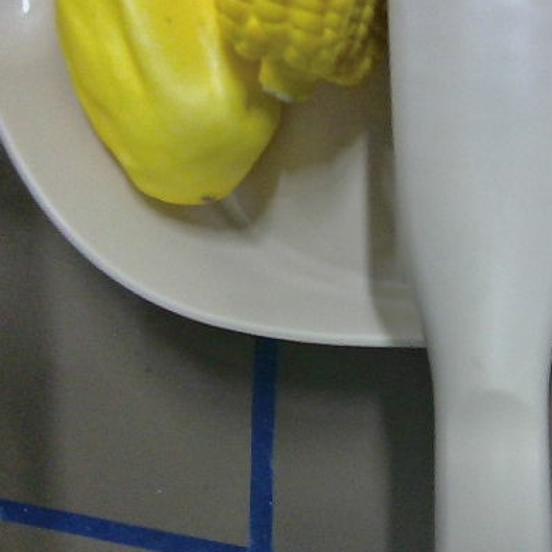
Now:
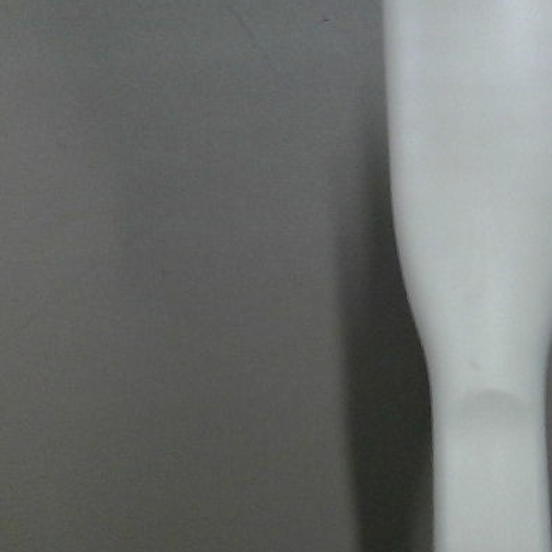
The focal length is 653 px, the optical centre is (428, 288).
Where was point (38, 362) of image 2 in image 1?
out of view
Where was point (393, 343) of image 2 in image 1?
out of view
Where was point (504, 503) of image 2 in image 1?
moved
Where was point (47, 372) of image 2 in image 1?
out of view
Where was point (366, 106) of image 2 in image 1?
out of view
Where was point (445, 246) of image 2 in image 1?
moved
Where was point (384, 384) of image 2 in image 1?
out of view
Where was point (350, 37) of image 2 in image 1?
out of view
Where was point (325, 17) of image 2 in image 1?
out of view
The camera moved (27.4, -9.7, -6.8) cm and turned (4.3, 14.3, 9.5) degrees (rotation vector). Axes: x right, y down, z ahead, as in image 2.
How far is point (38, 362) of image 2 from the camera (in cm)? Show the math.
In image 1: out of view, so can't triangulate
Depth ≈ 29.4 cm
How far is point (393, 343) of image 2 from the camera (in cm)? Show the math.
In image 1: out of view, so can't triangulate
Depth ≈ 30.2 cm
